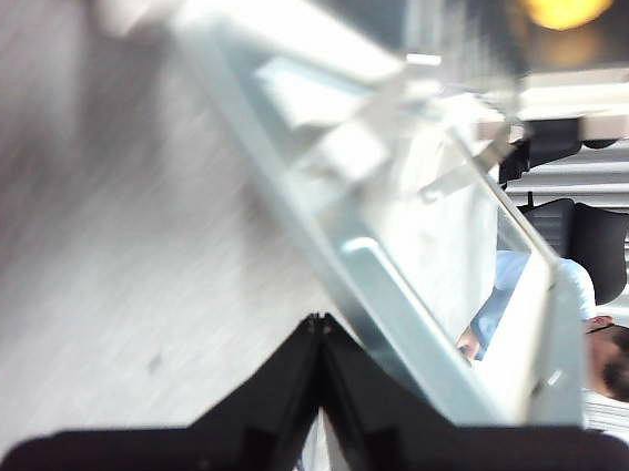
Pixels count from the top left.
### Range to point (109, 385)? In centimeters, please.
17.5cm

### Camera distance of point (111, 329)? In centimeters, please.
17.5cm

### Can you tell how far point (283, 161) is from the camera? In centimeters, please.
15.6cm

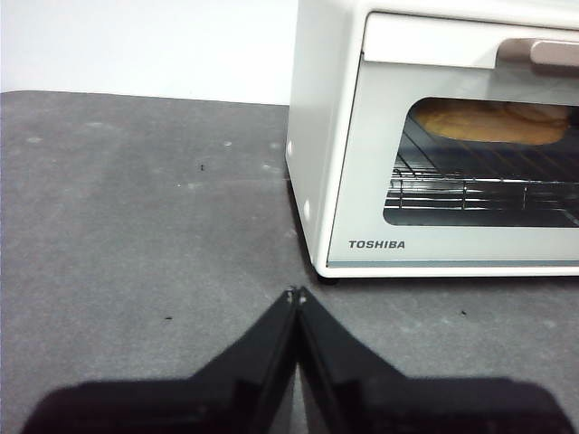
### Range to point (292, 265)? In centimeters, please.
34.4cm

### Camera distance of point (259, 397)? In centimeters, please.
7.0cm

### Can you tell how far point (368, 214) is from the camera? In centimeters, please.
27.3cm

